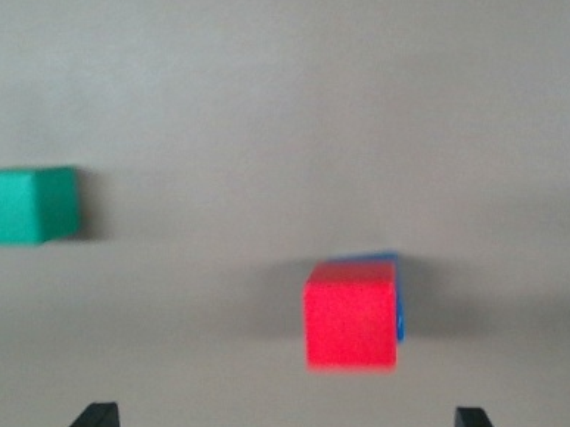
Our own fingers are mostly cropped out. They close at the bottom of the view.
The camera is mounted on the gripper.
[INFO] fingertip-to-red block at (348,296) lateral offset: 2 centimetres to the right.
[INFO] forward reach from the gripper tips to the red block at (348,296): 15 centimetres.
